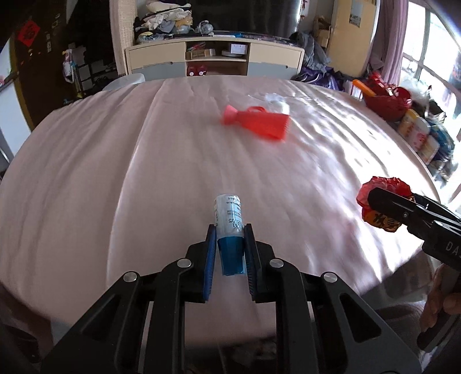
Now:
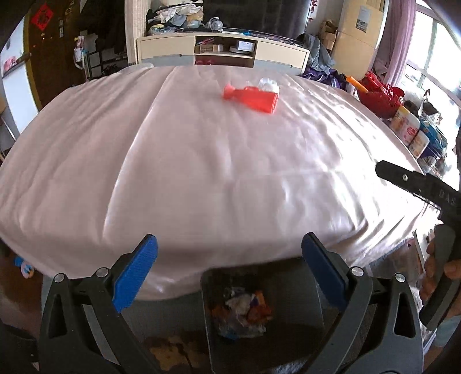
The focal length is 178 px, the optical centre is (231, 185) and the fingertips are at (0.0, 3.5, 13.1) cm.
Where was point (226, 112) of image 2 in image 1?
[229, 145]
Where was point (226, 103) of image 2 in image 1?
[228, 130]
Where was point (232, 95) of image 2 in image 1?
[234, 120]
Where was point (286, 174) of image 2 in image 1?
[309, 236]
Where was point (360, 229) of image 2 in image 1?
[384, 279]
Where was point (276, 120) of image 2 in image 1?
[289, 150]
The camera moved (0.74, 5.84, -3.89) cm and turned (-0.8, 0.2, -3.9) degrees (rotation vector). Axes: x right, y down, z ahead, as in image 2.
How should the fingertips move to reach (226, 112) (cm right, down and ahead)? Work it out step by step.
Match in image 1: (229, 145)
Lens distortion: too large to triangulate
Estimated depth ≈ 24.7 cm
Right of the camera ≈ -0.7 cm
Down from the camera ≈ -10.7 cm
Offset = (right, down, depth) − fingertips = (-0.7, -10.7, 24.7) − (0.0, 3.5, 13.1) = (-0.7, -14.2, 11.6) cm
Would the fingertips close on that exact spot? no
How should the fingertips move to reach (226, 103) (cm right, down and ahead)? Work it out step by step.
Match in image 1: (228, 130)
Lens distortion: too large to triangulate
Estimated depth ≈ 26.9 cm
Right of the camera ≈ -0.7 cm
Down from the camera ≈ -13.4 cm
Offset = (right, down, depth) − fingertips = (-0.7, -13.4, 26.9) − (0.0, 3.5, 13.1) = (-0.7, -16.9, 13.8) cm
Would the fingertips close on that exact spot? no
